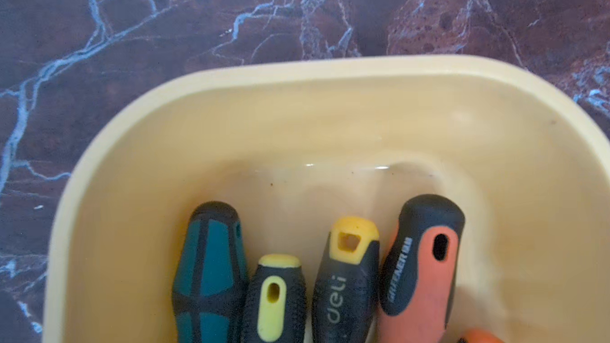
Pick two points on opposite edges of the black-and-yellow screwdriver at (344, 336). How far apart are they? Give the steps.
Real size ≈ 2.1 cm
Edge pixels: (313, 333), (365, 339)
Apparent size = √((365 - 313)² + (339 - 333)²) = 52 px
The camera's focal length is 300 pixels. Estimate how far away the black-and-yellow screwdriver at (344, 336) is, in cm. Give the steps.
Depth = focal length × real size / apparent size = 300 × 2.1 / 52 = 12.1 cm
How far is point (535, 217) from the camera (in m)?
0.113
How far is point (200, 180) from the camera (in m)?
0.129
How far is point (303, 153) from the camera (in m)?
0.138
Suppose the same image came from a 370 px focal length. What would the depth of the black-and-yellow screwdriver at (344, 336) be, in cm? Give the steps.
Depth = focal length × real size / apparent size = 370 × 2.1 / 52 = 14.9 cm
